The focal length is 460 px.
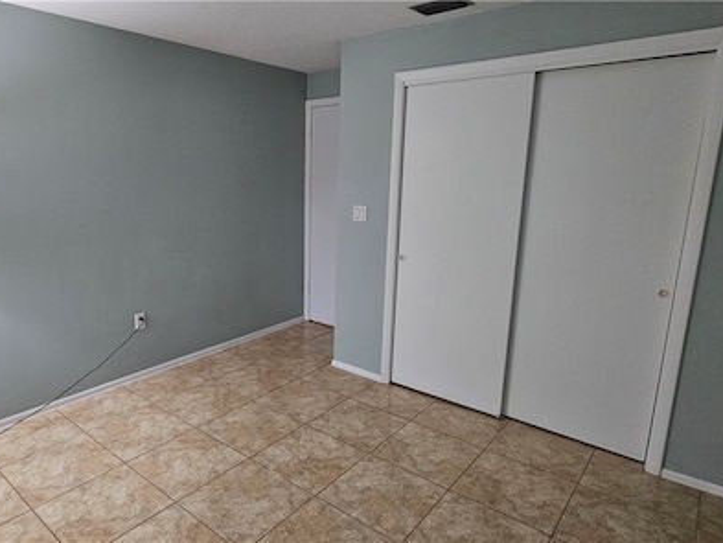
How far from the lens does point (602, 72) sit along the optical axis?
2.31 m

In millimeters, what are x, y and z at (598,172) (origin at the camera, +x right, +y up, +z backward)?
(1095, 470, -2370)

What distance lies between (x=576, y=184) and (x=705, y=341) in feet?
2.84

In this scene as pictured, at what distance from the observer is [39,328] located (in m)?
2.42

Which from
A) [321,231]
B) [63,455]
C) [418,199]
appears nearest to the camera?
[63,455]

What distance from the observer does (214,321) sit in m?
3.50

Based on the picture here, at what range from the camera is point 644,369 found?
239cm

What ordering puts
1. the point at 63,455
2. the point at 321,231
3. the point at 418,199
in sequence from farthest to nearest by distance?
the point at 321,231
the point at 418,199
the point at 63,455

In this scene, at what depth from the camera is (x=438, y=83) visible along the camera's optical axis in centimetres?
269

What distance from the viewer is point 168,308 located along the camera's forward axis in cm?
313

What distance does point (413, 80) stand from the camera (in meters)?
2.75

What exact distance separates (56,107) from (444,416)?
9.21ft

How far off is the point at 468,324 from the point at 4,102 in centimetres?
278

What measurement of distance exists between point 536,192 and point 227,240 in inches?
85.3

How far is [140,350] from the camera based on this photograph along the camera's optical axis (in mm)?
2990

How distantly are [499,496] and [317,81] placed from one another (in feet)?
10.9

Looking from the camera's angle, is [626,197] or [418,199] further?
[418,199]

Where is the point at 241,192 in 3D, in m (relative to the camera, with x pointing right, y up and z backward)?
(-0.96, 0.62, -3.56)

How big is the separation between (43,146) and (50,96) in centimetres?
27

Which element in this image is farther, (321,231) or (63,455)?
(321,231)

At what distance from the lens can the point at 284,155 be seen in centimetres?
389

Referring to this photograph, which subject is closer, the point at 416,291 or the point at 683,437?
the point at 683,437

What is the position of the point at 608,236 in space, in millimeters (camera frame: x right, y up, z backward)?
(1146, 167, -2393)
